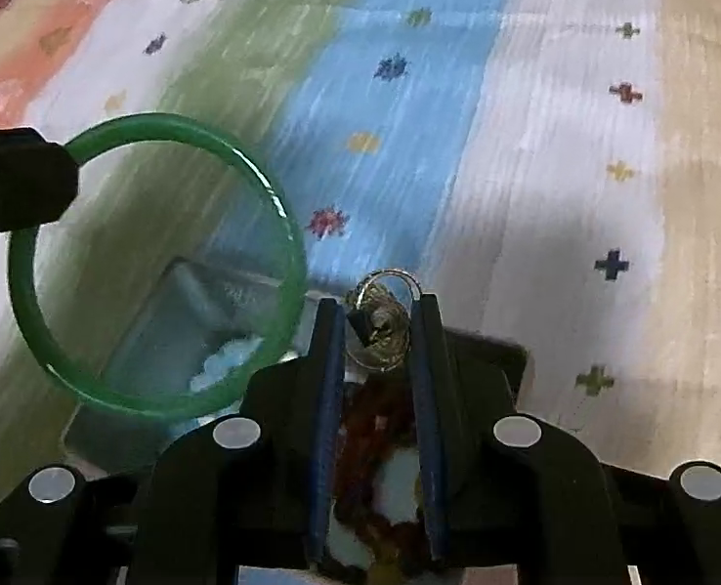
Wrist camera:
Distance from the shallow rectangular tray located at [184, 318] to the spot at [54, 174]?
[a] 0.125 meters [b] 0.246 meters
a

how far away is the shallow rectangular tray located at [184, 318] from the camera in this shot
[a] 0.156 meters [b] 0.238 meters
b

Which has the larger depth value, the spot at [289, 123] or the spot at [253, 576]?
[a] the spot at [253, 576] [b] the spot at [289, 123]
b

